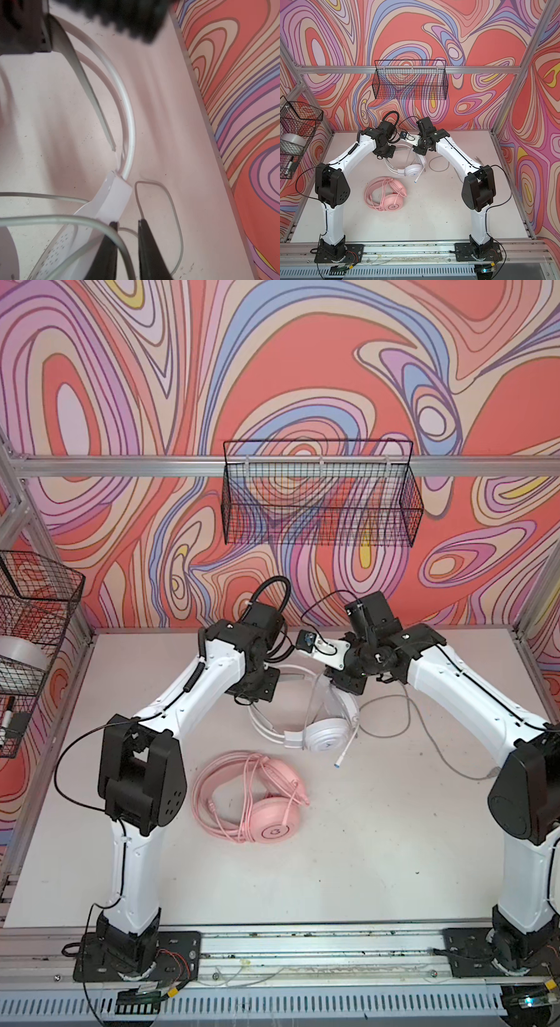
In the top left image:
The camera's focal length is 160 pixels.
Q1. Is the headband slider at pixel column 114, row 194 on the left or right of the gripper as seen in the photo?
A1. Left, judging by the image.

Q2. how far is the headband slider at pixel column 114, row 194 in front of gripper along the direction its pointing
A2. Looks like 3 cm.

